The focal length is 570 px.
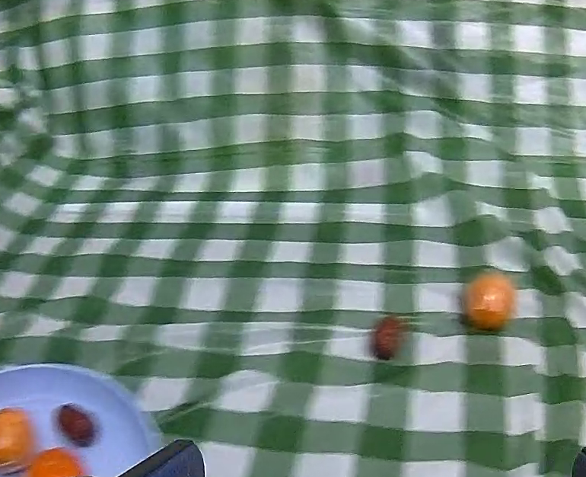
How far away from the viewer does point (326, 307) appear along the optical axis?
42.5 centimetres

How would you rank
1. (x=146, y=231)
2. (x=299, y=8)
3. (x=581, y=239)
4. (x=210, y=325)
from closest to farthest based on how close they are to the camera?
(x=210, y=325) < (x=581, y=239) < (x=146, y=231) < (x=299, y=8)

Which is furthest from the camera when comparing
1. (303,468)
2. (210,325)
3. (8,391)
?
(210,325)

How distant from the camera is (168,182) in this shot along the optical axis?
1.990ft

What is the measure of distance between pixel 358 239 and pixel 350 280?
5.6 cm

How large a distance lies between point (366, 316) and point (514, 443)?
0.487ft

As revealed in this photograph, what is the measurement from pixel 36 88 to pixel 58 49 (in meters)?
0.057

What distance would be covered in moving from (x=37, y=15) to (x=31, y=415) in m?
0.502

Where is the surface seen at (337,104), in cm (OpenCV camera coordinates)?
(4.4, -14.4, 59.5)

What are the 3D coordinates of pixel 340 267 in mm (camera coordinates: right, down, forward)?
(39, 23, 464)

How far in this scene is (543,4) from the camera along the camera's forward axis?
21.47 inches

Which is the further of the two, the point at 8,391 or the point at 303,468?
the point at 8,391

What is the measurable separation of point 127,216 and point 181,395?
254 millimetres

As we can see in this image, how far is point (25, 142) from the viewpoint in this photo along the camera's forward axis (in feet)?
2.001

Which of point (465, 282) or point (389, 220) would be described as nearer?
point (465, 282)

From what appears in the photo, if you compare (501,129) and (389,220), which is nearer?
(389,220)

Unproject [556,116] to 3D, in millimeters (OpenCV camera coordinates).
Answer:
(273, -137, 549)

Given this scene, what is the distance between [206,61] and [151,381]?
0.380 m

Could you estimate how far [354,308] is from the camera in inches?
16.55

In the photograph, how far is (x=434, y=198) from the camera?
519 mm

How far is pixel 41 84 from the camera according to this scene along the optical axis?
64.5cm

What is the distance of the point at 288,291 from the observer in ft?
1.456

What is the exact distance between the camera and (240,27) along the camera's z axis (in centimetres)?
60.7
